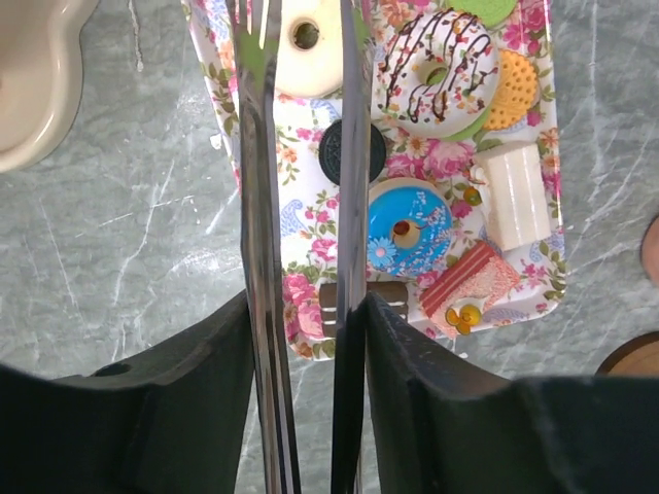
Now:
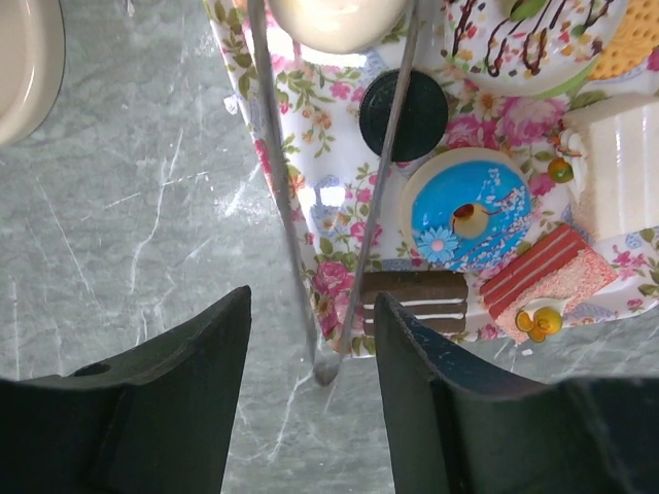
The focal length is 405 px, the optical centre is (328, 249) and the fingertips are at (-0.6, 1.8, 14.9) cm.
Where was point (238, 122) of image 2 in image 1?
[221, 156]
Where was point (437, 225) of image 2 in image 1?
[379, 236]
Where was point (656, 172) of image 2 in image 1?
[539, 196]
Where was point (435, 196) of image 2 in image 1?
[377, 213]
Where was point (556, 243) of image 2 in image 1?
[475, 255]
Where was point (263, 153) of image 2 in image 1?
[241, 180]
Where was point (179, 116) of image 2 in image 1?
[172, 150]
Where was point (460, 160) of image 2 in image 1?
[396, 185]
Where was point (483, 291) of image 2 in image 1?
[422, 298]
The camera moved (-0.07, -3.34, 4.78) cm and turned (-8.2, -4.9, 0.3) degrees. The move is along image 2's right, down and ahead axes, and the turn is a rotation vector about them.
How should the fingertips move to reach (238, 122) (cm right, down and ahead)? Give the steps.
In image 1: (221, 156)
Lens distortion: small
Corrected for the turn = (221, 156) rotated by (8.2, 4.9, -0.3) degrees = (253, 95)
Disparity in y = 95 - 122 = -27 px
Pixels from centre = 95 - 249 = -154 px
Depth = (focal length × move down - pixels from centre × move ahead) / disparity = (405 × (-3.34) - (-154) × 4.78) / (-27) = (-1352.7 - (-736.12)) / (-27) = -616.58 / (-27) = 22.8 cm
Right of the camera = (x - centre x) × depth / focal length = (238 - 328) × 22.8 / 405 = -5.1 cm
Down from the camera = (y - centre y) × depth / focal length = (122 - 249) × 22.8 / 405 = -7.1 cm
Offset = (right, down, depth) - fingertips = (-5.1, -7.1, 22.8) - (-0.6, 1.8, 14.9) = (-4.5, -8.9, 7.9) cm
Between the fingers? no
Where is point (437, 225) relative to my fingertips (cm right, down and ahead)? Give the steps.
In image 1: (379, 236)
Lens distortion: small
Corrected for the turn = (379, 236) rotated by (8.2, 4.9, -0.3) degrees = (416, 176)
Disparity in y = 176 - 225 = -49 px
Pixels from centre = 176 - 249 = -73 px
Depth = (focal length × move down - pixels from centre × move ahead) / disparity = (405 × (-3.34) - (-73) × 4.78) / (-49) = (-1352.7 - (-348.94)) / (-49) = -1003.76 / (-49) = 20.5 cm
Right of the camera = (x - centre x) × depth / focal length = (437 - 328) × 20.5 / 405 = 5.5 cm
Down from the camera = (y - centre y) × depth / focal length = (225 - 249) × 20.5 / 405 = -1.2 cm
Offset = (right, down, depth) - fingertips = (5.5, -1.2, 20.5) - (-0.6, 1.8, 14.9) = (6.1, -3.0, 5.6) cm
Between the fingers? no
